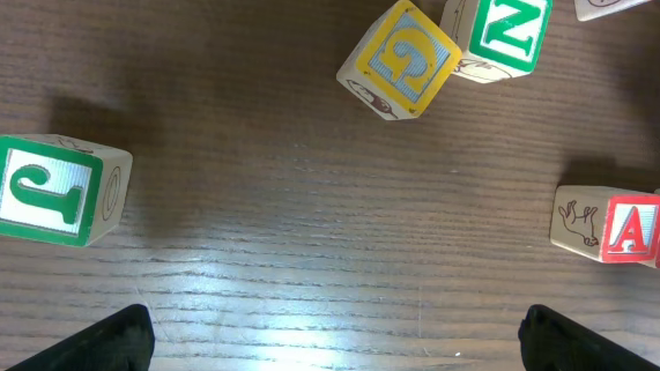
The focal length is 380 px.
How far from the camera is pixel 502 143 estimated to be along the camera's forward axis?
6.93 inches

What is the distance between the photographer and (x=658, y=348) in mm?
214

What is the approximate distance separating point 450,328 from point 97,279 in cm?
16.1

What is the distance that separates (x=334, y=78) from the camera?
157 mm

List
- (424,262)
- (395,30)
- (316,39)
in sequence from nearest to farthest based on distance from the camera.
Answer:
(395,30) < (316,39) < (424,262)

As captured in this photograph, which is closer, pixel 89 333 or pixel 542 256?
pixel 89 333

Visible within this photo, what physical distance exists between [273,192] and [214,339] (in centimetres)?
7.0

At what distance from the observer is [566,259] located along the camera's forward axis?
0.19m

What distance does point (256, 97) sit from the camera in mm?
152

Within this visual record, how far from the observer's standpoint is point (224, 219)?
15.6 cm

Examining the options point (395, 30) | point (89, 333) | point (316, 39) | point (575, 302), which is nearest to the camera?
point (89, 333)

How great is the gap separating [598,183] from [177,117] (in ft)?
0.67

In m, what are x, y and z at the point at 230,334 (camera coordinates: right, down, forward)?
(-0.044, 0.066, 0.163)

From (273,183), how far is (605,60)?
0.556 feet

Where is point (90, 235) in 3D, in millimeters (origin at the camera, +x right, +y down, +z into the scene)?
(-76, 16, 119)

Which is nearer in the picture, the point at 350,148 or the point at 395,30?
the point at 395,30

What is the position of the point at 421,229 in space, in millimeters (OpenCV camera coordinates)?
(42, 20, 174)

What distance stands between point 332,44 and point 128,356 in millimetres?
129

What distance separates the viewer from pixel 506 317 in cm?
19.0

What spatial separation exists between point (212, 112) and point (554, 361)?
136 mm

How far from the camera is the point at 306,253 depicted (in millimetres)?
165

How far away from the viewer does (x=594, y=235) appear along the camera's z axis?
0.16 metres

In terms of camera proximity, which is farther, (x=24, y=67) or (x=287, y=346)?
(x=287, y=346)
